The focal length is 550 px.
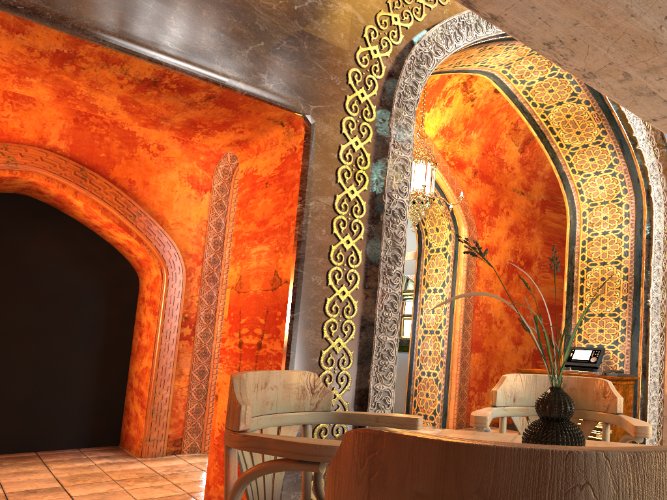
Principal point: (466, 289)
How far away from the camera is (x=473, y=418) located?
2.38m

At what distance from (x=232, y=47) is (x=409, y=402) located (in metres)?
6.98

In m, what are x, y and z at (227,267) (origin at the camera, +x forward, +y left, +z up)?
(6.24, 2.71, 0.25)

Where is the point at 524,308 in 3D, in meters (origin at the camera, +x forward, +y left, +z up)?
(9.93, -1.02, -0.33)

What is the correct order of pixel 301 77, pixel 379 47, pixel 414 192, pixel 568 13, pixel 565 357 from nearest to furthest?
pixel 565 357, pixel 568 13, pixel 301 77, pixel 379 47, pixel 414 192

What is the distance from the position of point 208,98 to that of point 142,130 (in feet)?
9.98

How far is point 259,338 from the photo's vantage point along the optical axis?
374 cm

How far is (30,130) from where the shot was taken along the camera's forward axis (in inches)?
202

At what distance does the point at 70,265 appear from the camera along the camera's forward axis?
19.6 feet

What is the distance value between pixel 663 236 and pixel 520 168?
382 centimetres

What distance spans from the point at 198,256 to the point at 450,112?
13.9ft

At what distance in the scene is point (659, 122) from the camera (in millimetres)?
2783

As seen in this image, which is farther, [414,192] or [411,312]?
[411,312]

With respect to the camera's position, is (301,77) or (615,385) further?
(615,385)

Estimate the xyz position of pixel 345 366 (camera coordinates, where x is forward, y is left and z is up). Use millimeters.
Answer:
(3709, 805, -511)

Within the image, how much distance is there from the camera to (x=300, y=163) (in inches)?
142

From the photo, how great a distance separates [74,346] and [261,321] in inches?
143

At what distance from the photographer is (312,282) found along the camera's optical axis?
3556 mm

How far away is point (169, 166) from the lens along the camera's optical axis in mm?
5931

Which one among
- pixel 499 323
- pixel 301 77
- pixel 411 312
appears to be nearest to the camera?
pixel 301 77

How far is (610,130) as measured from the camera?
6399mm

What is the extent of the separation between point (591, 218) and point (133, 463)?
18.9ft

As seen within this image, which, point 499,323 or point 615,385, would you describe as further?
point 499,323
